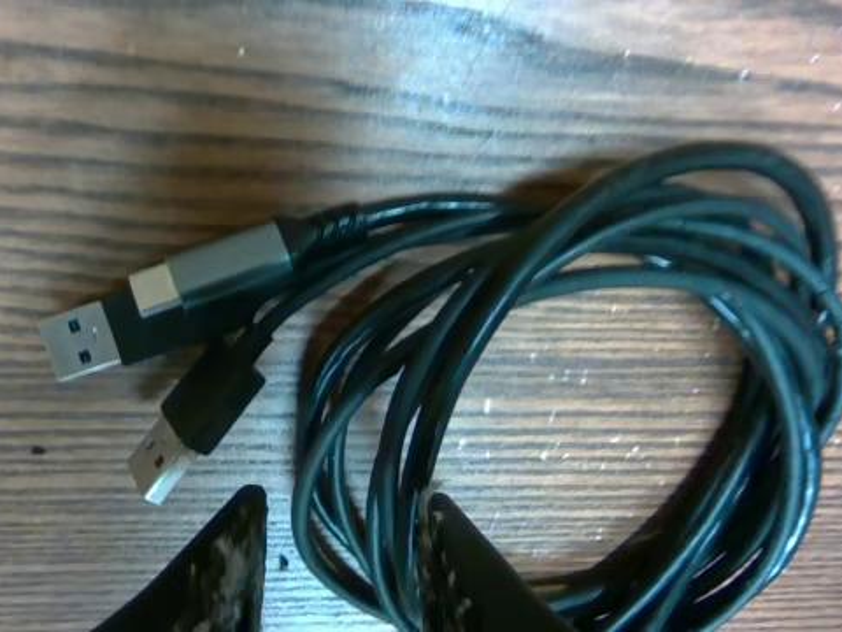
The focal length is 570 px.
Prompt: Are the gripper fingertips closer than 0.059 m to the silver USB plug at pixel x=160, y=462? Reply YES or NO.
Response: YES

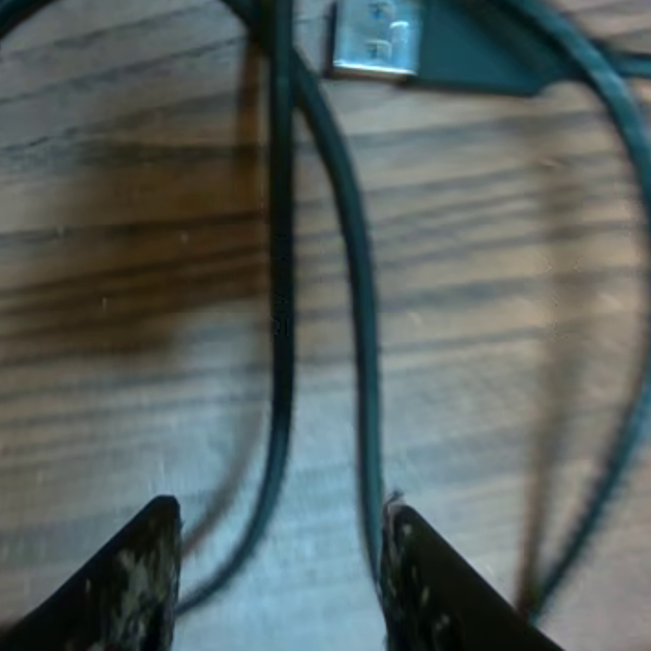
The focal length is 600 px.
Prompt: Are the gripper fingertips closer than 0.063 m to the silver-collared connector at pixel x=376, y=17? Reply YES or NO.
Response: NO

